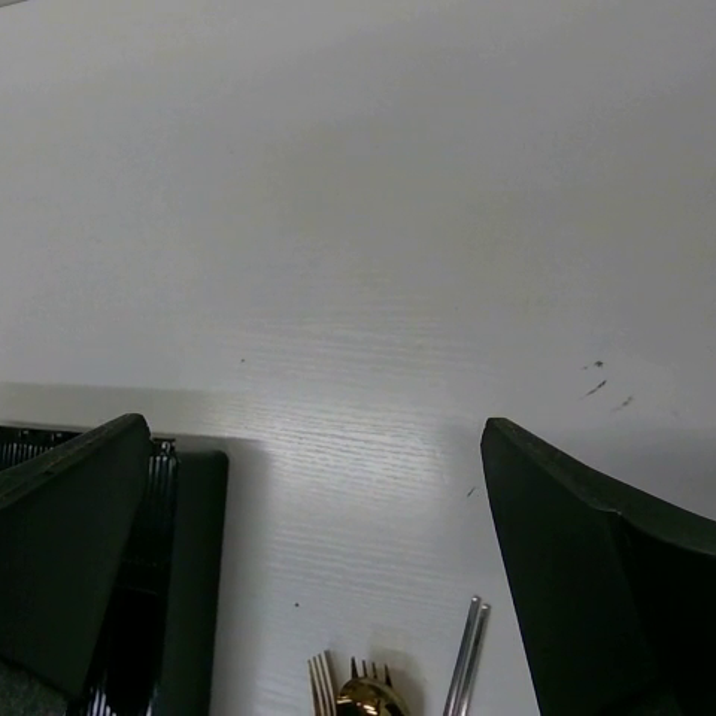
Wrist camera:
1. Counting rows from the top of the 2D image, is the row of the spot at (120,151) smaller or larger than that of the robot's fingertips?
Smaller.
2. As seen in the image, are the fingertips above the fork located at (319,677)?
Yes.
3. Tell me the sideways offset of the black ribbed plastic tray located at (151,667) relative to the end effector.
Left 8.8 centimeters.
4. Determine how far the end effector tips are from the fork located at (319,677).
~22.4 centimeters.
